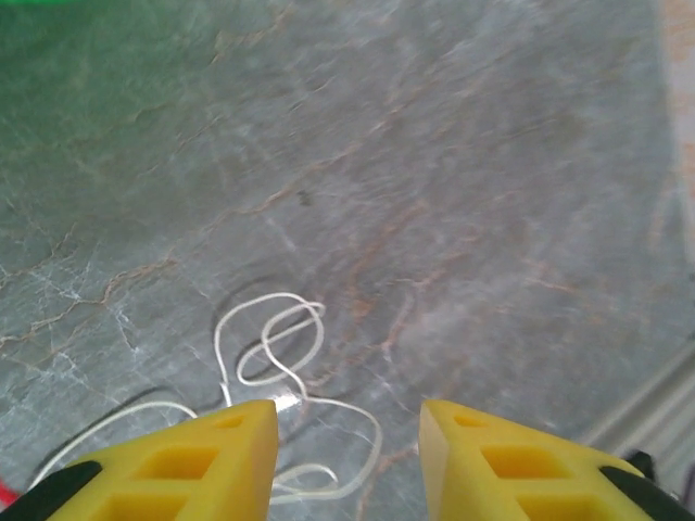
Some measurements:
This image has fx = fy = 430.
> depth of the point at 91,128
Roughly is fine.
Around 16 centimetres.
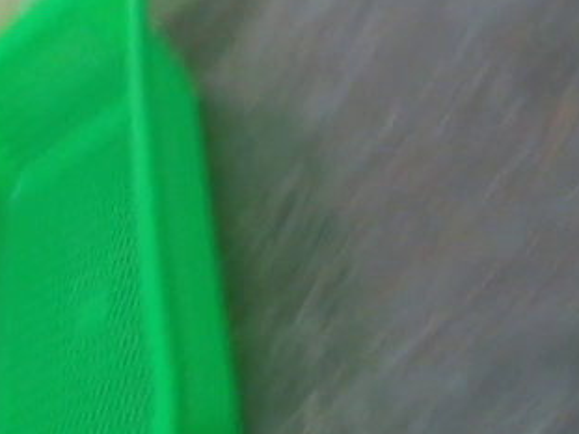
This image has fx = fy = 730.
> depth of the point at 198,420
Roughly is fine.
Around 31 centimetres.
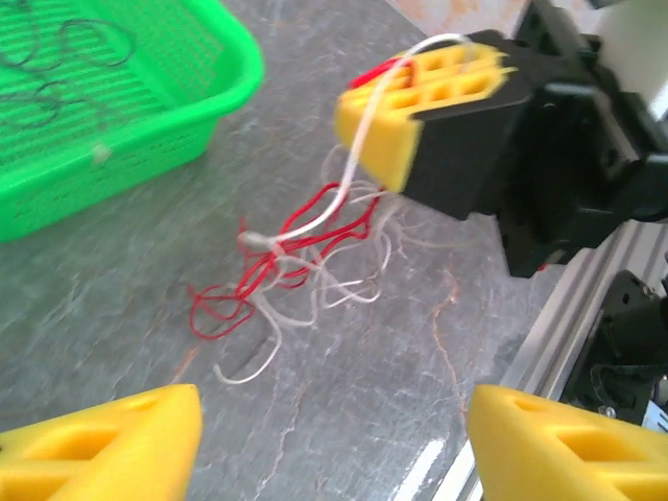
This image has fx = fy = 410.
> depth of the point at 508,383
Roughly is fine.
Around 35 centimetres.
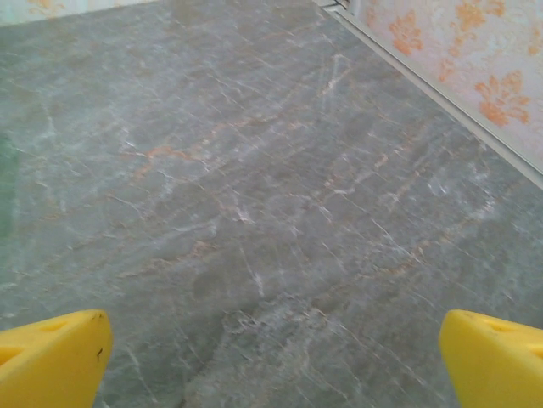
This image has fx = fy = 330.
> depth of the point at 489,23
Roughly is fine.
Around 28 centimetres.
